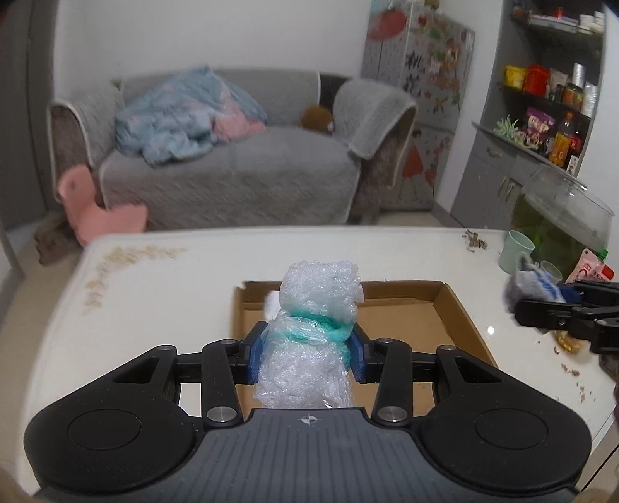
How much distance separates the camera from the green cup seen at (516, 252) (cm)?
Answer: Roughly 52.7 centimetres
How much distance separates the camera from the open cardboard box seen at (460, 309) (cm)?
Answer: Roughly 38.1 centimetres
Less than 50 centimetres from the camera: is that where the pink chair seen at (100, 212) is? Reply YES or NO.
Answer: NO
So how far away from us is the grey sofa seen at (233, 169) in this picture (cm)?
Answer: Roughly 105.9 centimetres
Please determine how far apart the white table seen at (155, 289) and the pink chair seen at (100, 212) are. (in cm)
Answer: Roughly 79.6 centimetres
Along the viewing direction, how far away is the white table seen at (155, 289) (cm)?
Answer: Roughly 39.0 centimetres
